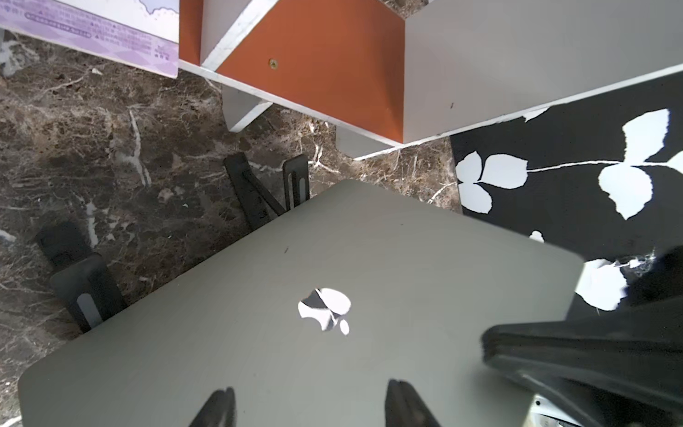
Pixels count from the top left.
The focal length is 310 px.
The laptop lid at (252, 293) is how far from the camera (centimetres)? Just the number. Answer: 18.8
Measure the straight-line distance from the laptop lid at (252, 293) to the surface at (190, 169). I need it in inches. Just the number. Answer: 7.8
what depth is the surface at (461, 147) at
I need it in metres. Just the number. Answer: 0.801
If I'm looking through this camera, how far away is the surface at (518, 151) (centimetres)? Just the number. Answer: 72.2
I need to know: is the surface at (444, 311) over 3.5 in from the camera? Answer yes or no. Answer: Yes.
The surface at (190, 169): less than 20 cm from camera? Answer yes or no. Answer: No.
